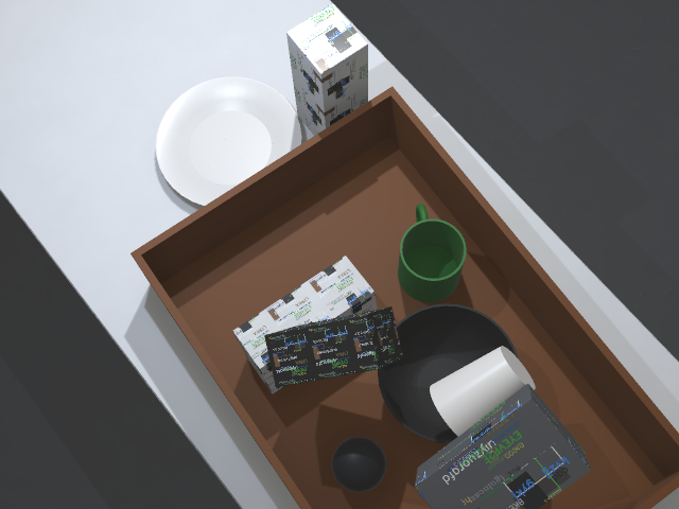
Question: Guess how far the box at (328, 68) is from the lens. Answer in m.
Answer: 1.20 m from the camera.

Question: How much farther from the camera is the plate at (223, 136) than the spot at pixel (301, 309), in m?
Answer: Close to 0.19 m.

Question: What depth does the camera see the spot at pixel (70, 431) at, in m?
Answer: Roughly 2.05 m.

Question: From this vantage point, how far off is the spot at pixel (371, 384), in m?
Answer: Somewhere near 1.28 m.

